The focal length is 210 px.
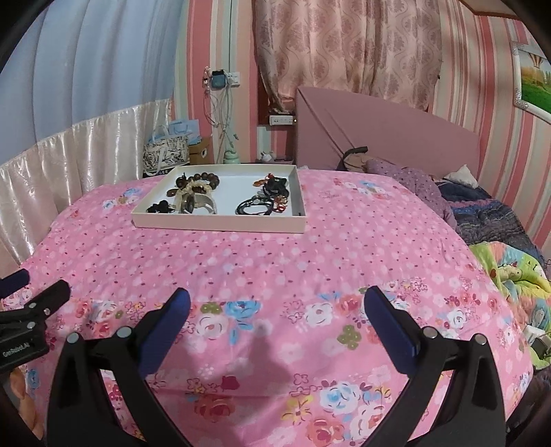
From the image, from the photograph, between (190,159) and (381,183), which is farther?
(190,159)

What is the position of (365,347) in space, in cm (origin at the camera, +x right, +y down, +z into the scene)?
(9.8, 13.4, 19.1)

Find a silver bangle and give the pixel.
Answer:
(207, 206)

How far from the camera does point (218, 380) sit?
161 millimetres

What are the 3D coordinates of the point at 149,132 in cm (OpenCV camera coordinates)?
(-68.9, -50.7, 92.7)

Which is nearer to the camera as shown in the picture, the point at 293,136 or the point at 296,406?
the point at 296,406

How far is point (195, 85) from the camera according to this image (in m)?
1.04

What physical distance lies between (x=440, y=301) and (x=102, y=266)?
0.54 m

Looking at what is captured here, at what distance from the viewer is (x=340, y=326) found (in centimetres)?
21.6

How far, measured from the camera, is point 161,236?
34.1cm

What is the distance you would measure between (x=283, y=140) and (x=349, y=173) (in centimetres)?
84.9

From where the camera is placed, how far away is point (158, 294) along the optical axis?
0.24 m

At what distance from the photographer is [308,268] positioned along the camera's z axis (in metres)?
0.29

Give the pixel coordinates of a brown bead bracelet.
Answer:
(198, 179)

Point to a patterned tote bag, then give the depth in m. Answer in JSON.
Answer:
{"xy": [167, 155], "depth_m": 0.866}

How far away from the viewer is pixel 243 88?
1093 mm

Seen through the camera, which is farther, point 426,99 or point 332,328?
point 426,99

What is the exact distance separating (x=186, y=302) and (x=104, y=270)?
28.7 centimetres

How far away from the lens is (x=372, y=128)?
1196 mm

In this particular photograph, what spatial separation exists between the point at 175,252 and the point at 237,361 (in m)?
0.20
